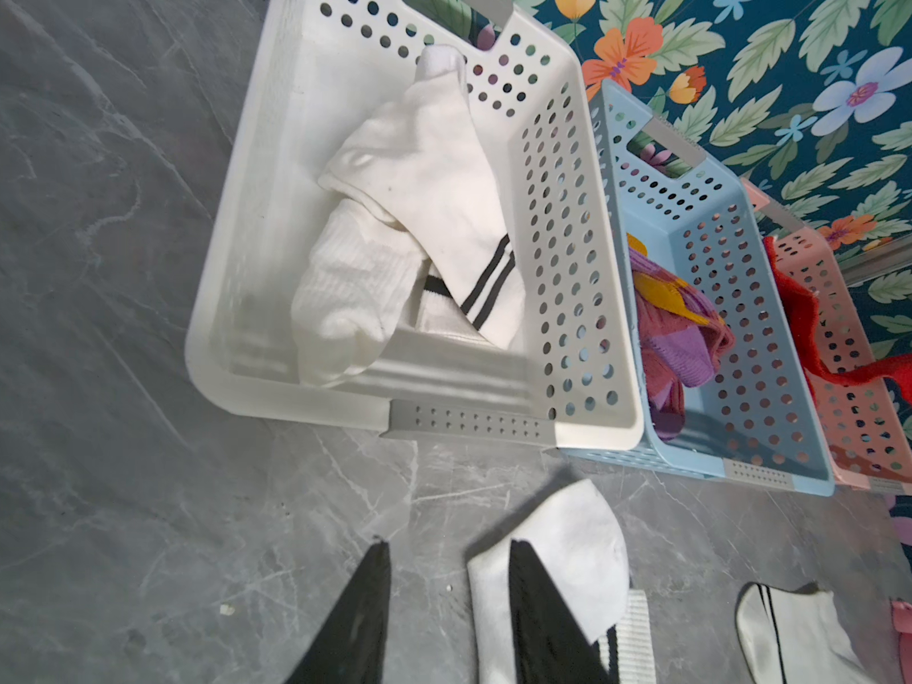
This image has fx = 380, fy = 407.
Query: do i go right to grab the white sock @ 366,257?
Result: no
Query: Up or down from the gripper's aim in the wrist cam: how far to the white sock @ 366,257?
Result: up 1.2 inches
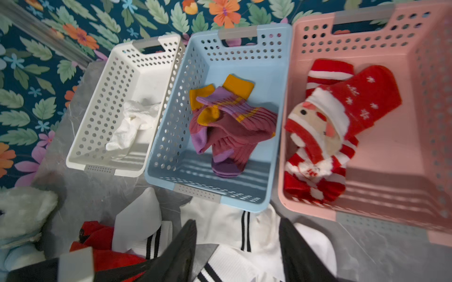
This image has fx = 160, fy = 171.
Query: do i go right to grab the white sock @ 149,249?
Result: no
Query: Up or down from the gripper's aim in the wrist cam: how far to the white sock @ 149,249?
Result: down 8.9 inches
